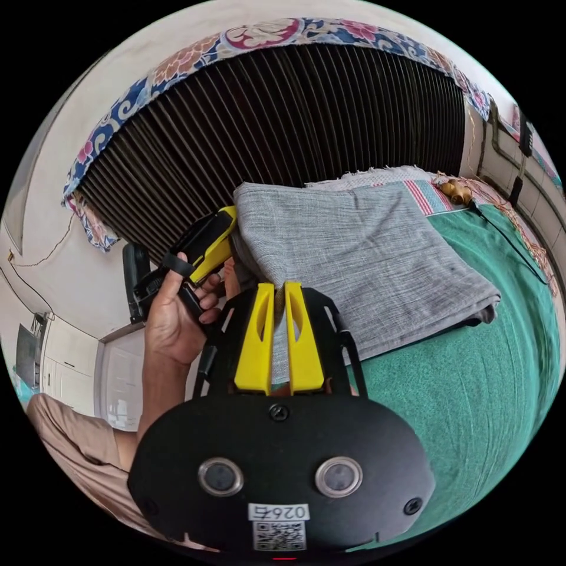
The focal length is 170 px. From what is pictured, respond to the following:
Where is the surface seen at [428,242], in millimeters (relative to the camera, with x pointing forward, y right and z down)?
(291, 344, -109)

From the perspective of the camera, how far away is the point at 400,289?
25.8cm

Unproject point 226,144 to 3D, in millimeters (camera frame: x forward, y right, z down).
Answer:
(364, -165, -423)

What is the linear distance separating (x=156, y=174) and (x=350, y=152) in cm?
63.3

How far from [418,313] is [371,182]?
417 mm

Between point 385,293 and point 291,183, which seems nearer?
point 385,293

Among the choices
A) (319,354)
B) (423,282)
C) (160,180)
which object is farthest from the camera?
(160,180)

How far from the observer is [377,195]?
1.132ft

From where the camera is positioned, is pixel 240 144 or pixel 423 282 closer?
pixel 423 282

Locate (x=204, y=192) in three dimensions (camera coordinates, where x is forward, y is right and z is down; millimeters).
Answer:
(470, -259, -321)

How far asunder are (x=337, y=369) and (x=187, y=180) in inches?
24.09

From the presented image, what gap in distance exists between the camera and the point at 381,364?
25.0 centimetres

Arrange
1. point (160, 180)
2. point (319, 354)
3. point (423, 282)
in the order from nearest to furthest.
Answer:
point (319, 354) < point (423, 282) < point (160, 180)

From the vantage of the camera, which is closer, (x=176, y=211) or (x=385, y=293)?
(x=385, y=293)

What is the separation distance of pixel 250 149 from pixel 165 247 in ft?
1.64

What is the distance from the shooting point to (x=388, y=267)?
285 millimetres

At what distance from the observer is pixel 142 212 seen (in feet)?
1.40

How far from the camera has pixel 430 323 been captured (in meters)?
0.21

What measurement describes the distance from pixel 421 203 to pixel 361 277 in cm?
34.0

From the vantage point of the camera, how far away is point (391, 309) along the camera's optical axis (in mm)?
244

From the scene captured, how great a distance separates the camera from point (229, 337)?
0.08 m

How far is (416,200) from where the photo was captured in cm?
34.6
